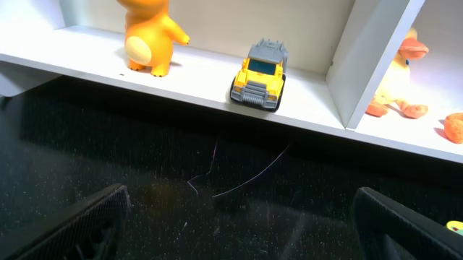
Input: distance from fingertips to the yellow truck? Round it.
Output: About 0.20 metres
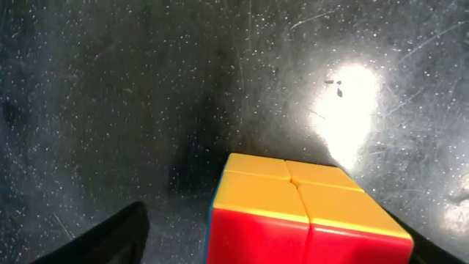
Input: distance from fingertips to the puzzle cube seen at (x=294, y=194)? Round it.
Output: About 0.03 metres
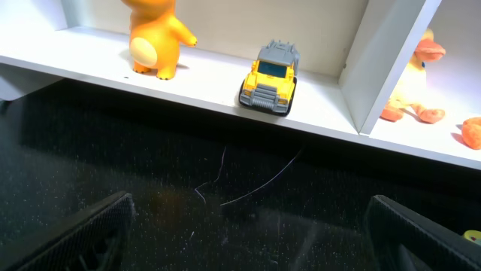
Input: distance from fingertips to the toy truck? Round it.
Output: About 0.21 metres
